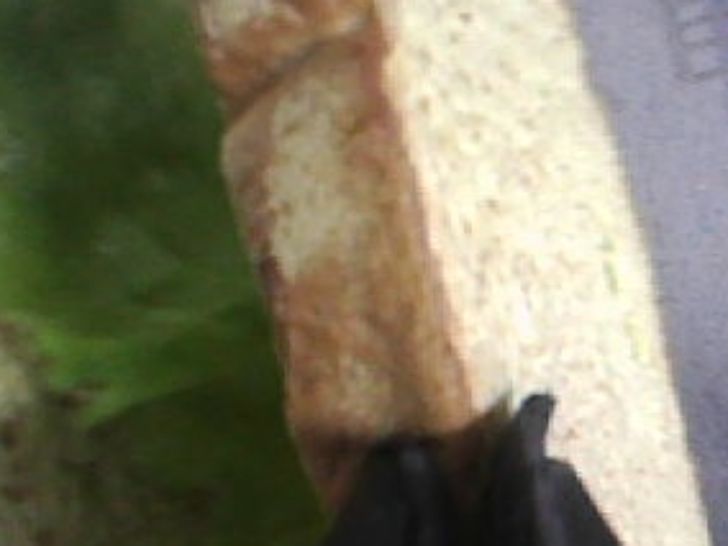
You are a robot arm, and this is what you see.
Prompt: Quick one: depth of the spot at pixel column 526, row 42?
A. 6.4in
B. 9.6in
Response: A

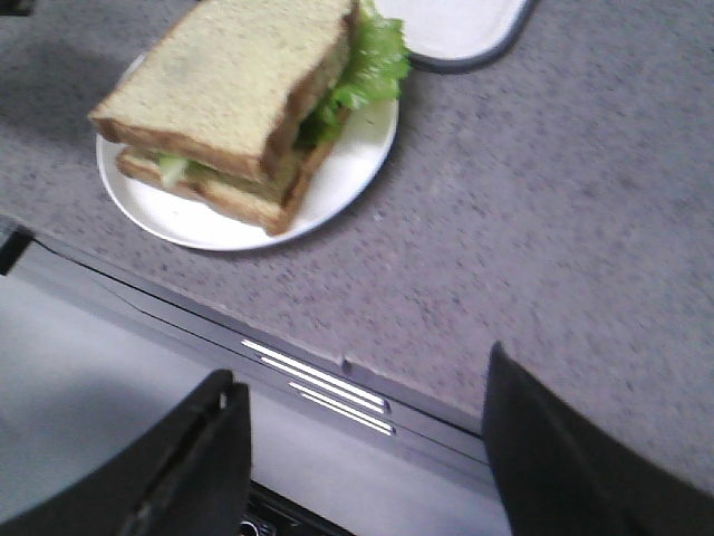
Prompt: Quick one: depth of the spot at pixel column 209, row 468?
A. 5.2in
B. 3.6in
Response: B

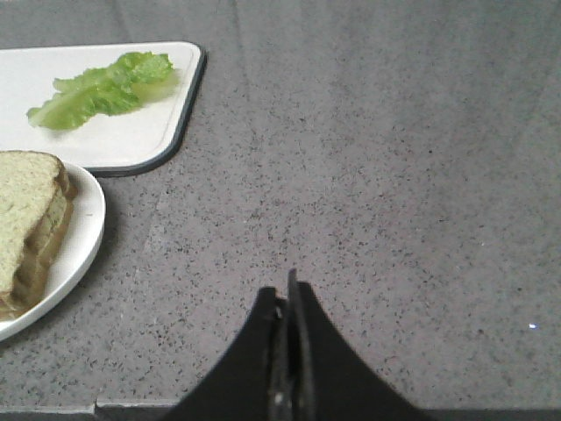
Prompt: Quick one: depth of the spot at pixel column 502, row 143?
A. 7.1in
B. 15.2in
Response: B

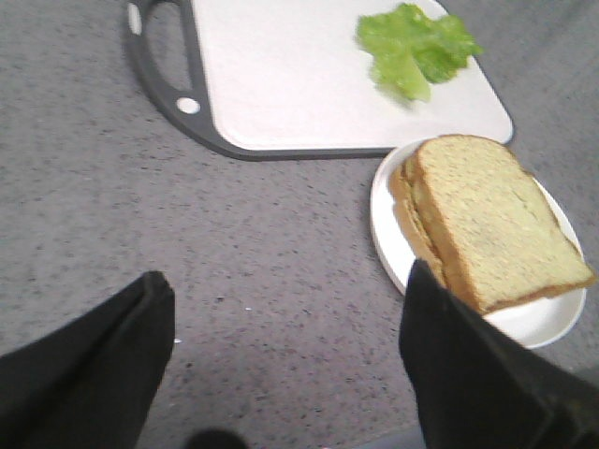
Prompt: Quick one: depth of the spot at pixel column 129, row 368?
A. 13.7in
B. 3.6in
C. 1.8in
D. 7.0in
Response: B

